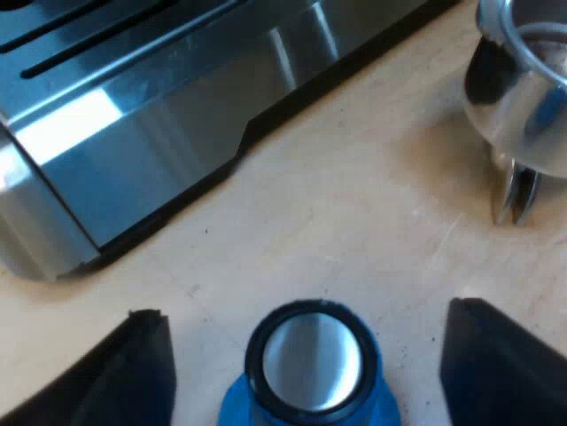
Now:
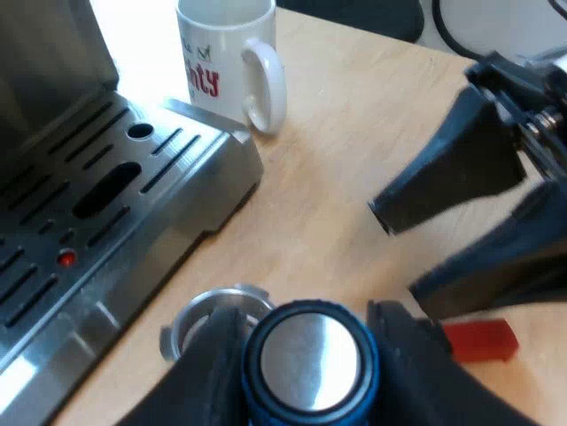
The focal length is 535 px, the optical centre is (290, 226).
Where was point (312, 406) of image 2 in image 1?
moved
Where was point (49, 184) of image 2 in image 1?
out of view
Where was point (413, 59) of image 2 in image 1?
out of view
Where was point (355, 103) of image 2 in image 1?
out of view
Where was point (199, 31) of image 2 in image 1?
out of view
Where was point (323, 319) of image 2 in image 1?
moved
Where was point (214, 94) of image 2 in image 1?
out of view
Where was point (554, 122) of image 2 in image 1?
out of view
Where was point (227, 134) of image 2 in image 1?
out of view
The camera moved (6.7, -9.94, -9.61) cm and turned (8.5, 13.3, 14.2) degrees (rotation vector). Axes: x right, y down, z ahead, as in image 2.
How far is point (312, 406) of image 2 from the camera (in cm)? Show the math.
Same point in image 1: it moved, so can't triangulate
Depth: about 9.4 cm
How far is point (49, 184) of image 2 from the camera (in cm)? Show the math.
Same point in image 1: out of view, so can't triangulate
Depth: about 35.0 cm
